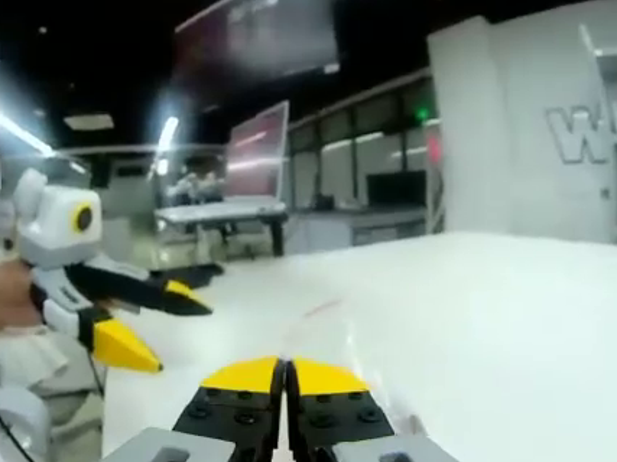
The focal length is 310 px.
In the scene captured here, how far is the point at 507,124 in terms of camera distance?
84.49 inches

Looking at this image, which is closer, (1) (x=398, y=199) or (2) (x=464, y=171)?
(2) (x=464, y=171)

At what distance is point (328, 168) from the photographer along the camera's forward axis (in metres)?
4.670

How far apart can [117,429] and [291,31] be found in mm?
779

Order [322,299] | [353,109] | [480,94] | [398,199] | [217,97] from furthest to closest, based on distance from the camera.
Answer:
1. [353,109]
2. [398,199]
3. [480,94]
4. [217,97]
5. [322,299]

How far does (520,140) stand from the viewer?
2152 millimetres

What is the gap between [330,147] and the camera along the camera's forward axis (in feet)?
15.079

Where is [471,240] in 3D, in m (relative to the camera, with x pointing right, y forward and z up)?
(0.564, 0.949, -0.037)

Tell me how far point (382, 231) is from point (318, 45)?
2051 millimetres

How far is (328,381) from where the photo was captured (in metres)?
0.088

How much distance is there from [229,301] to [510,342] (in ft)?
1.238

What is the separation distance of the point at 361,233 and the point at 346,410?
92.89 inches

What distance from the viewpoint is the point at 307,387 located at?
0.084 metres

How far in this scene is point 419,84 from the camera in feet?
10.989

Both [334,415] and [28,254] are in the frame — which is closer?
[334,415]

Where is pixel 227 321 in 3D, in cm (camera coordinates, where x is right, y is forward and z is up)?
(-9.7, 35.6, -11.2)

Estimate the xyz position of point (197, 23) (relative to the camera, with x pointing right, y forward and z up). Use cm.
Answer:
(-33.7, 75.9, 65.8)

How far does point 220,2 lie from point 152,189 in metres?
4.310

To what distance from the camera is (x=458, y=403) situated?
0.180 m

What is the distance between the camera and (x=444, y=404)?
18.3 cm

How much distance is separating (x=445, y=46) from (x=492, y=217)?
1.705m

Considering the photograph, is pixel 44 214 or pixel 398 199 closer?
pixel 44 214

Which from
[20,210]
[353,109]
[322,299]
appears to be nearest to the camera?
[20,210]
